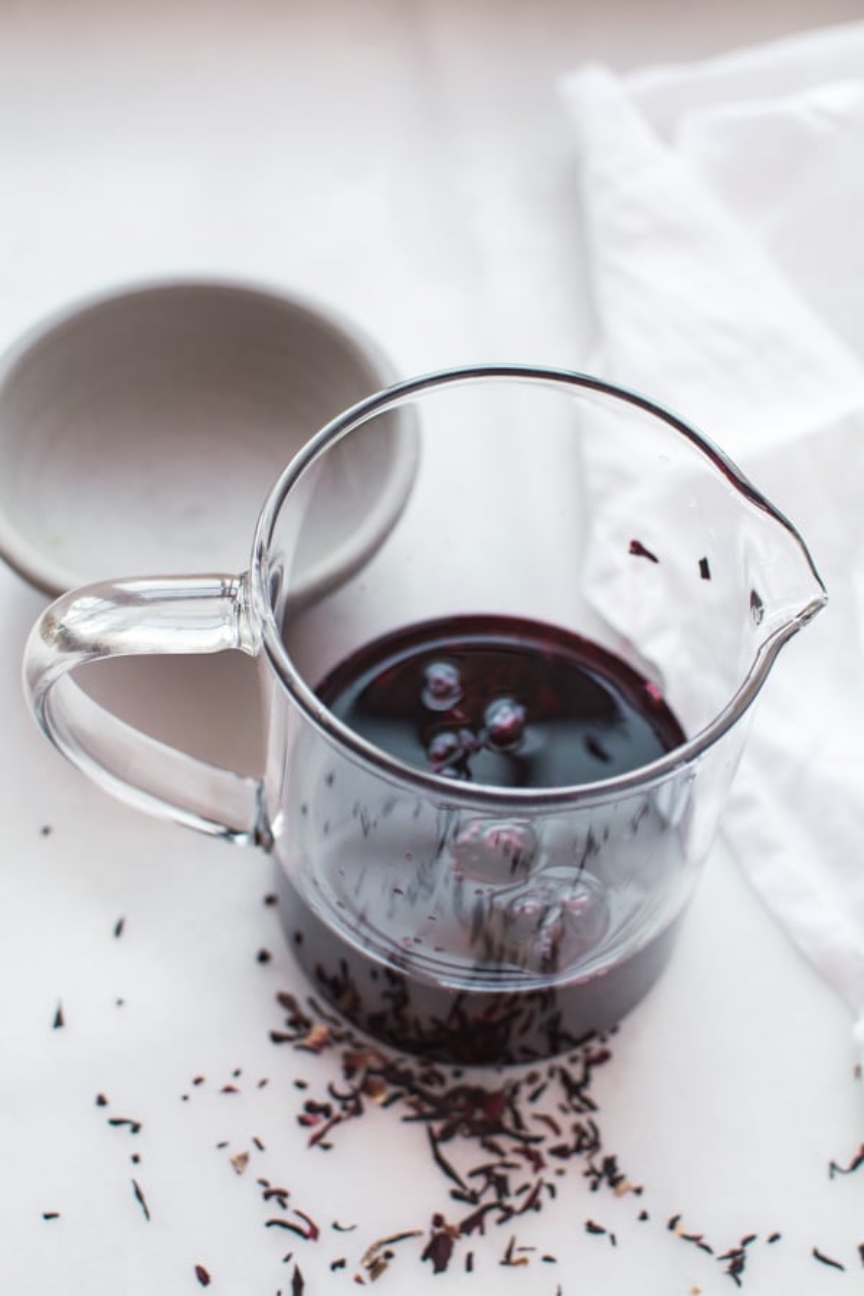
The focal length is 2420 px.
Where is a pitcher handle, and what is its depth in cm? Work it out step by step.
Location: (111, 735)
Edge pixels: (97, 585), (200, 830)
Apparent size = √((200 - 97)² + (830 - 585)²) = 266 px
Actual size ≈ 4.8 cm
Distance from the camera = focal length · actual size / apparent size = 2420 · 4.8 / 266 = 43.7 cm
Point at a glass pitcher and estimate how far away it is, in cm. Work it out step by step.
Location: (470, 700)
Edge pixels: (285, 925), (712, 447)
Apparent size = √((712 - 285)² + (925 - 447)²) = 641 px
Actual size ≈ 12.3 cm
Distance from the camera = focal length · actual size / apparent size = 2420 · 12.3 / 641 = 46.4 cm
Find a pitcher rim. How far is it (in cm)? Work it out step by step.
Location: (491, 791)
Edge pixels: (254, 553), (781, 644)
Apparent size = √((781 - 254)² + (644 - 553)²) = 535 px
Actual size ≈ 9.1 cm
Distance from the camera = focal length · actual size / apparent size = 2420 · 9.1 / 535 = 41.2 cm
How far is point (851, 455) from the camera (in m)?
0.53
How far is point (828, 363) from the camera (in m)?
0.54
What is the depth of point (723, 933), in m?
0.50
